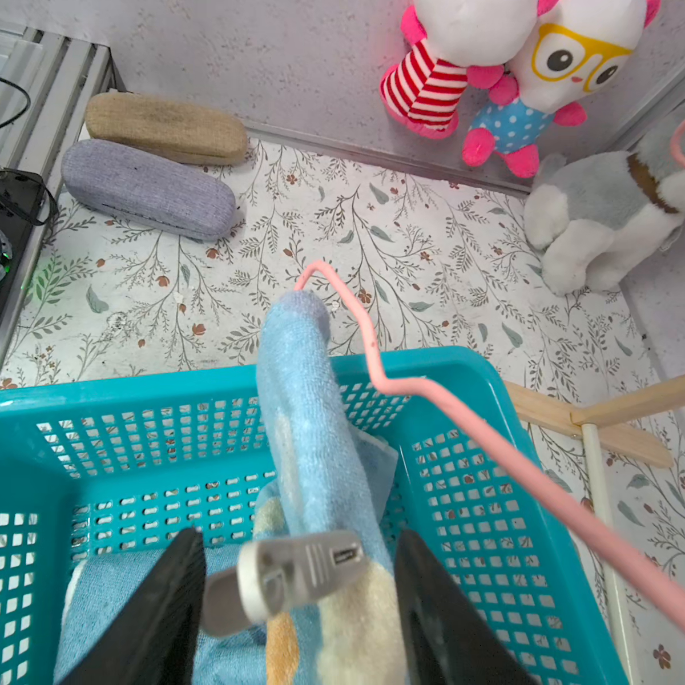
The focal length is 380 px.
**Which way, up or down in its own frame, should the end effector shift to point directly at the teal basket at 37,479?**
Down

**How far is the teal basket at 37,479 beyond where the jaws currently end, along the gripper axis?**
About 4.6 inches

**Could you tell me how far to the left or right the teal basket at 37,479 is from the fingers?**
6.6 inches left

